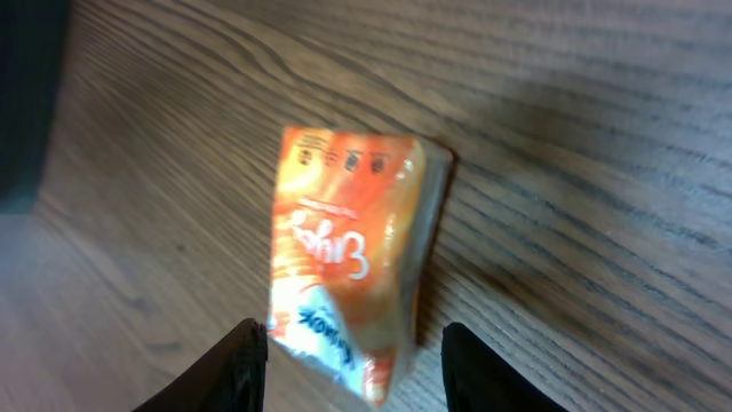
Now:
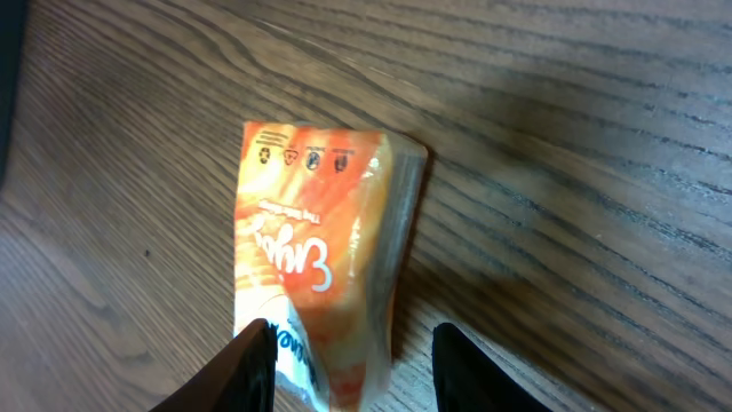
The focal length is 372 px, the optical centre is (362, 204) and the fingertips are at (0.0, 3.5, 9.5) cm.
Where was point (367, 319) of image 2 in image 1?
[398, 305]
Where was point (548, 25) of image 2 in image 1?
[564, 43]
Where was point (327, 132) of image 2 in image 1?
[364, 137]
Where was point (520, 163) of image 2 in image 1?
[537, 166]
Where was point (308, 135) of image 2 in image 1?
[346, 140]
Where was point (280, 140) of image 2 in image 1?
[320, 143]
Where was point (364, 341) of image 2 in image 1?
[396, 324]
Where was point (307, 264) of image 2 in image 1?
[345, 255]
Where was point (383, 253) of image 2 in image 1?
[412, 247]
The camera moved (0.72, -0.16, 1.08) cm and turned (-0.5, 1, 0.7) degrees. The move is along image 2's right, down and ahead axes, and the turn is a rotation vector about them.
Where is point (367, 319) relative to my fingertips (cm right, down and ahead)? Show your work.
Same point in image 1: (398, 305)
Lens distortion: small
With the camera's turn undone = (398, 305) rotated by (0.5, -1, -0.7) degrees = (393, 301)
Disparity in x = 393 - 367 = 26 px
Pixels from centre = 393 - 362 = 31 px
Depth = (focal length · move right - pixels from centre · move ahead) / disparity = (372 · 0.72 - 31 · 1.08) / 26 = (267.84 - 33.48) / 26 = 234.36 / 26 = 9.0 cm
Right of the camera = (x - centre x) · depth / focal length = (367 - 362) · 9.0 / 372 = 0.1 cm
Down from the camera = (y - centre y) · depth / focal length = (319 - 204) · 9.0 / 372 = 2.8 cm
From the fingertips = (right, down, depth) - fingertips = (0.1, 2.8, 9.0) - (0.0, 3.5, 9.5) = (0.1, -0.7, -0.5) cm
Between the fingers? yes
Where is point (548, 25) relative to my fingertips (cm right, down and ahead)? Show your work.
Same point in image 1: (564, 43)
Lens distortion: small
With the camera's turn undone = (564, 43) rotated by (0.5, -1, -0.7) degrees = (554, 38)
Disparity in y = 38 - 25 = 13 px
Pixels from centre = 38 - 204 = -166 px
Depth = (focal length · move down - pixels from centre · move ahead) / disparity = (372 · (-0.16) - (-166) · 1.08) / 13 = (-59.52 - (-179.28)) / 13 = 119.76 / 13 = 9.2 cm
Right of the camera = (x - centre x) · depth / focal length = (548 - 362) · 9.2 / 372 = 4.6 cm
Down from the camera = (y - centre y) · depth / focal length = (25 - 204) · 9.2 / 372 = -4.4 cm
From the fingertips = (right, down, depth) - fingertips = (4.6, -4.4, 9.2) - (0.0, 3.5, 9.5) = (4.6, -7.9, -0.3) cm
Between the fingers? no
